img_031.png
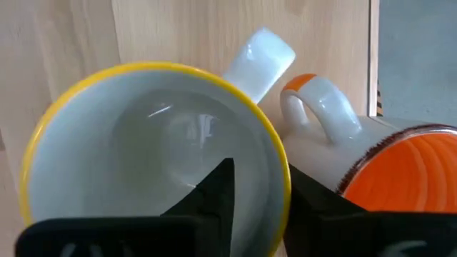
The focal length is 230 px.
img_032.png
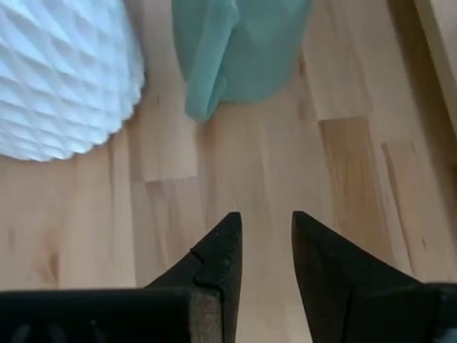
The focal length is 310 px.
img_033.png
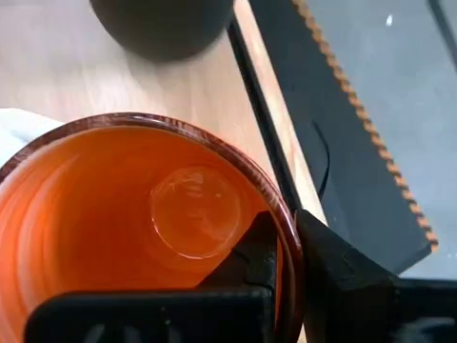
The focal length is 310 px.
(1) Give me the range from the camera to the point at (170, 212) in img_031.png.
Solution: Approximately 5.9 cm.
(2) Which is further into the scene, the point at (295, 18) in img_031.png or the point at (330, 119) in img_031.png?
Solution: The point at (295, 18) in img_031.png.
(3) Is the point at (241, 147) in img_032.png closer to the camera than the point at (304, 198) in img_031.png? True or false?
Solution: False.
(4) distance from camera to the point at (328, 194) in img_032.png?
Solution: Approximately 20.8 cm.
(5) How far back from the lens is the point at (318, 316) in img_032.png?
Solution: Approximately 7.9 cm.
